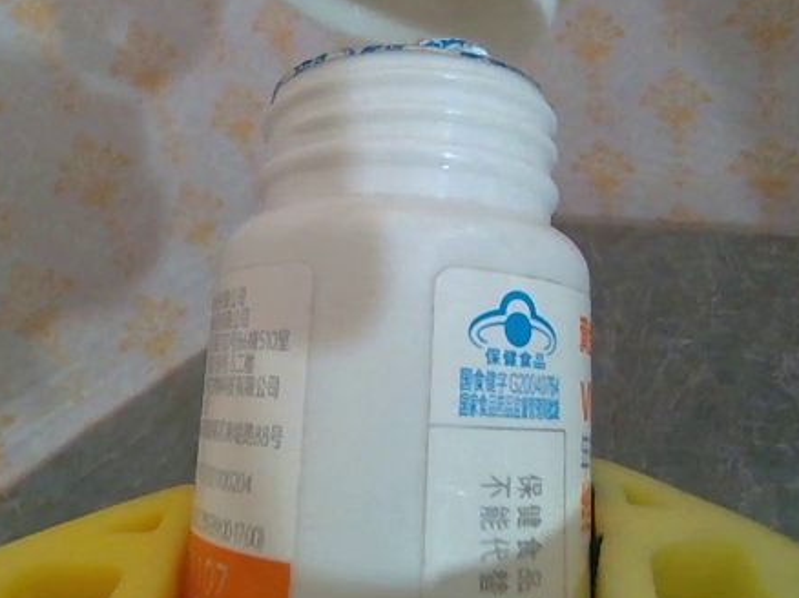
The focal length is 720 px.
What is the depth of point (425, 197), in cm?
7.0
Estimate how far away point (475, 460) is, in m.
0.063
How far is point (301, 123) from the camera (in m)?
0.076
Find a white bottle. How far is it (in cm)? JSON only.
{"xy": [393, 507], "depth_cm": 6.1}
